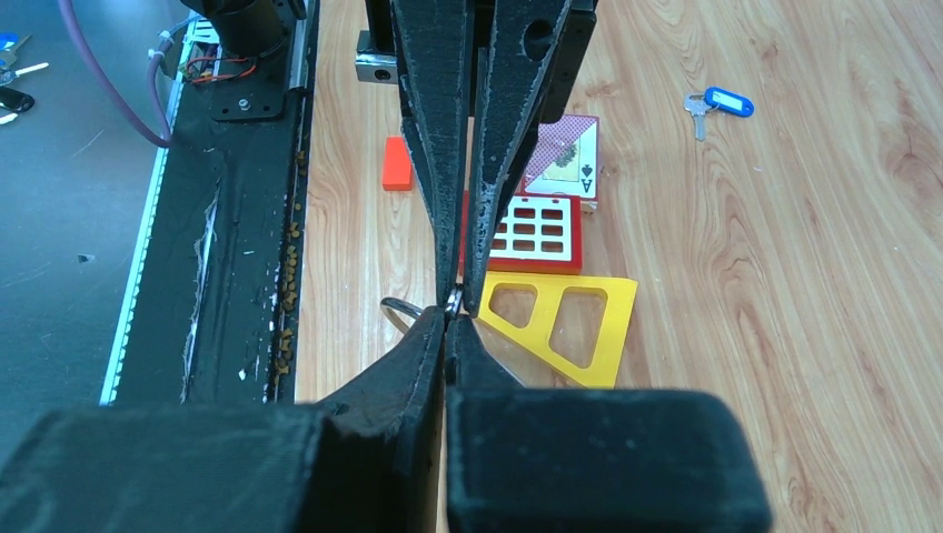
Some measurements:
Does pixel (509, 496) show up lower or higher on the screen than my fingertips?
lower
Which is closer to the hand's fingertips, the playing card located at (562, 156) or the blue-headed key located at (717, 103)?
playing card
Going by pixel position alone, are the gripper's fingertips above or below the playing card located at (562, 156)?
below
